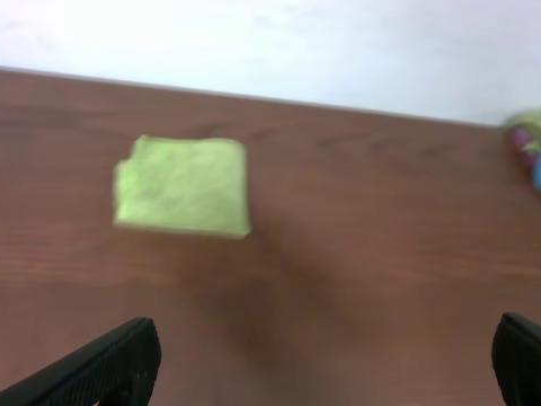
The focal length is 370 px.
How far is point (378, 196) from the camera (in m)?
0.58
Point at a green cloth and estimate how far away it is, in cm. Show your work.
Pixel: (179, 192)
Endpoints: (116, 182), (244, 188)
Size in the image = √((244 - 116)² + (188 - 182)²) = 128 px
True size ≈ 15.0 cm
Depth = focal length · true size / size in the image = 370 · 15.0 / 128 = 43.4 cm
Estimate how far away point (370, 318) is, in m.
0.46
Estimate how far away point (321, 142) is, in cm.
62.2
